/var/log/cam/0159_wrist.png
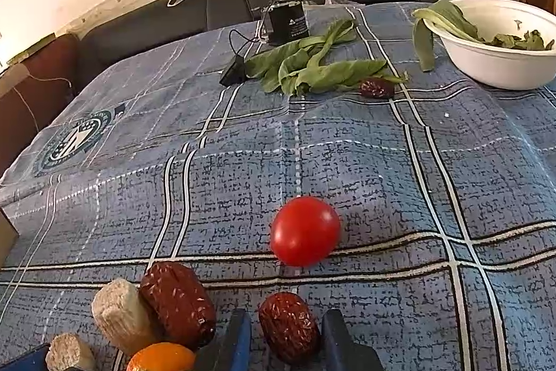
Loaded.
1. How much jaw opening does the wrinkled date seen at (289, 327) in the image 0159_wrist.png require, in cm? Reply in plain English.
It measures about 2.1 cm.
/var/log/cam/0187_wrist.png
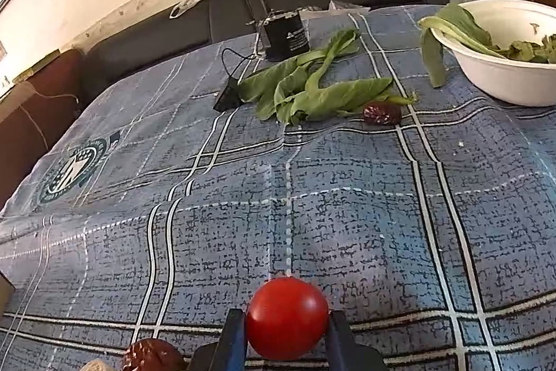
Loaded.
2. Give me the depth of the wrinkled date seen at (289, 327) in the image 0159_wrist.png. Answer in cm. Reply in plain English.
It's 11.7 cm away.
